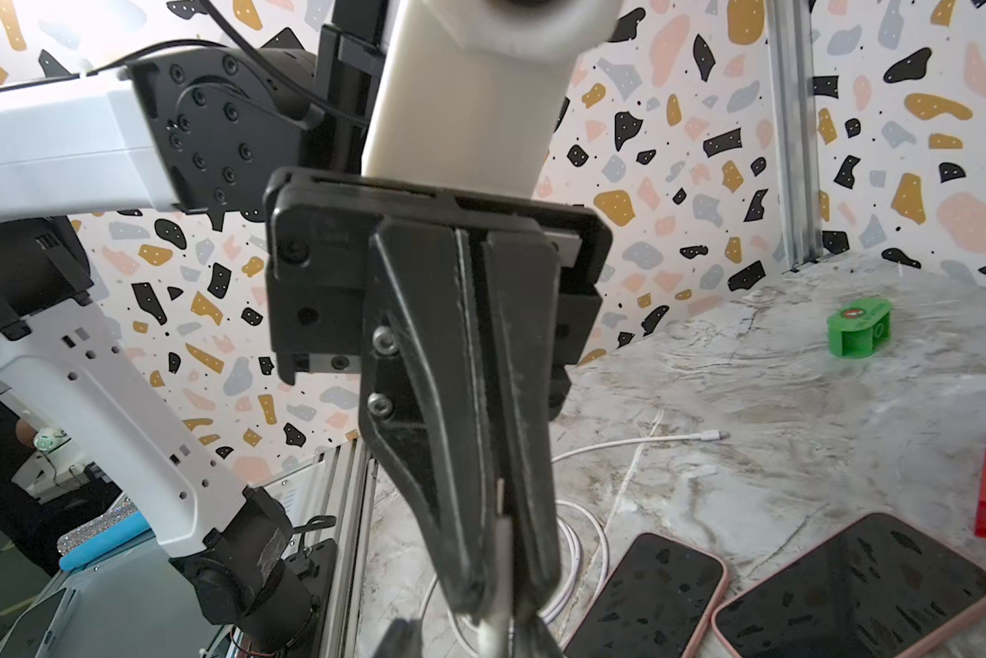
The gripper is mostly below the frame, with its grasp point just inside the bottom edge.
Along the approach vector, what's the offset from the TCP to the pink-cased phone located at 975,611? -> 11.9 cm.
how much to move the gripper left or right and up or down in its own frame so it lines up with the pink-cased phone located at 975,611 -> You'd move 28.8 cm right and 14.3 cm down.
